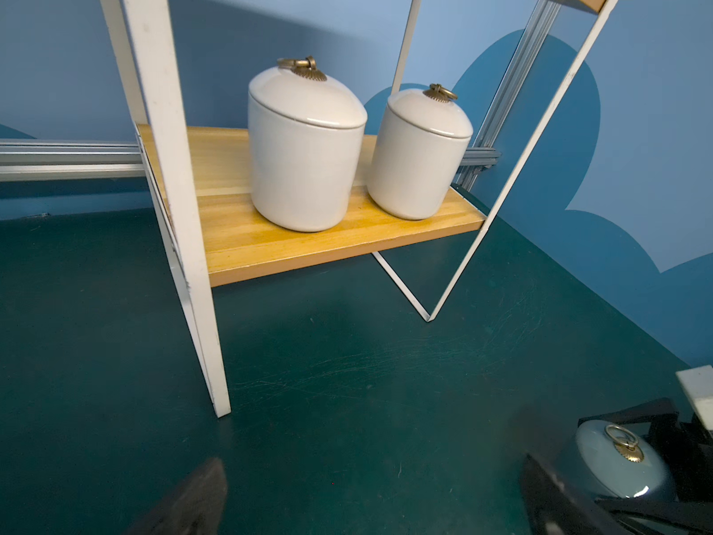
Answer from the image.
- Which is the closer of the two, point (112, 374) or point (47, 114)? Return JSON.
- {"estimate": "point (112, 374)"}
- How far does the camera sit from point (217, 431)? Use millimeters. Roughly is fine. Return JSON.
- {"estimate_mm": 262}
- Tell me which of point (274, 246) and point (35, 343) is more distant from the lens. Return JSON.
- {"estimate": "point (35, 343)"}
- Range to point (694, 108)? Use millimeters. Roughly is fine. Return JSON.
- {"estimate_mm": 492}
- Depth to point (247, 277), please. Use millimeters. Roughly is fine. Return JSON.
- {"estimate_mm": 195}
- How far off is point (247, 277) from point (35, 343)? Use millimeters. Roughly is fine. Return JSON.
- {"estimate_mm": 244}
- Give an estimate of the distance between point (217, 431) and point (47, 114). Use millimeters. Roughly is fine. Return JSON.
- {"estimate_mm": 381}
